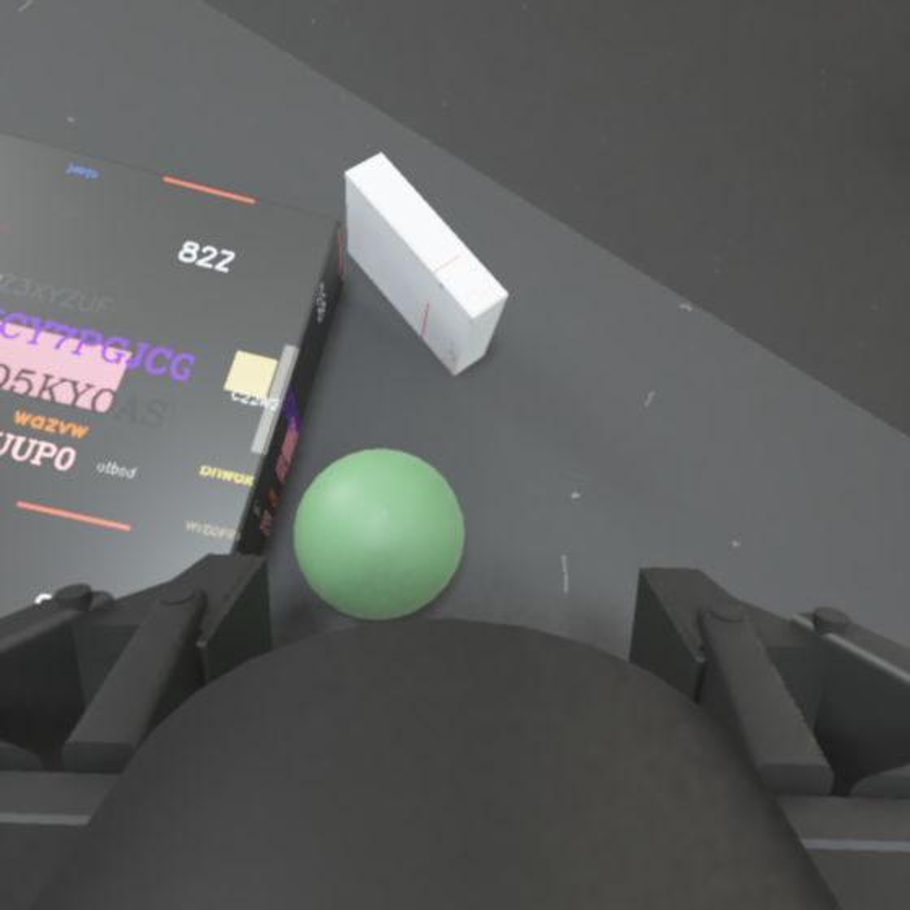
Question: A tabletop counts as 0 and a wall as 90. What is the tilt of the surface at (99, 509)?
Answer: 0 degrees.

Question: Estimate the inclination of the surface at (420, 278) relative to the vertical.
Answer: 0 degrees.

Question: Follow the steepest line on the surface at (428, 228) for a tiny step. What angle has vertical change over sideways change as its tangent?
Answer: 0 degrees.

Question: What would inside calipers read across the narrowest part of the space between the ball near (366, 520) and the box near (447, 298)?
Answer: 3.8 cm.

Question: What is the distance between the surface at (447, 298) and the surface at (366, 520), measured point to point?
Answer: 6.8 cm.

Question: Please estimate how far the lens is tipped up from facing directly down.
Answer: 20 degrees.

